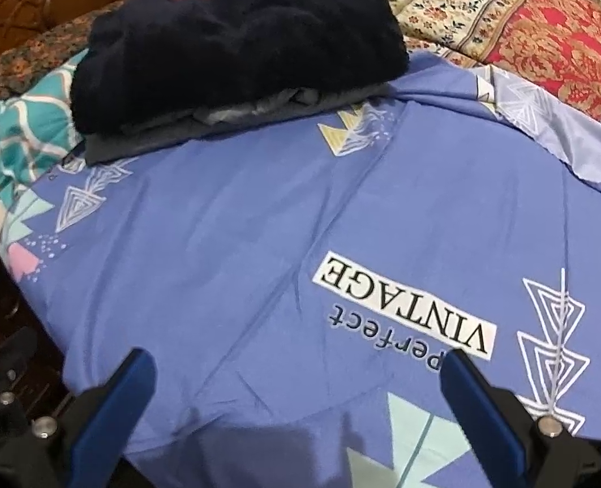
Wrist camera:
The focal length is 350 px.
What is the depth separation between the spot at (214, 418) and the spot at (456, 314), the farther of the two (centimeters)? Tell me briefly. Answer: The gap is 5 cm.
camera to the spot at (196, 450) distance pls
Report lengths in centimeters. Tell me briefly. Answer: The spot at (196, 450) sits about 21 cm away.
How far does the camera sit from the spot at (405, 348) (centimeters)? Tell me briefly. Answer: That's 26 cm.
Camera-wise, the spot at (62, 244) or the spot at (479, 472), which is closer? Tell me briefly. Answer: It looks like the spot at (479, 472) is nearer.
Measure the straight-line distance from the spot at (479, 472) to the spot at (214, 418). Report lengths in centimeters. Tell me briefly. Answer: Around 20 cm.
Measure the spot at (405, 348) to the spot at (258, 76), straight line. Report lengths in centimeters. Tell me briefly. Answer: Estimated: 37 cm.
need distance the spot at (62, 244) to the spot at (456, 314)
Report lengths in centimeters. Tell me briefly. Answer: It's about 45 cm.
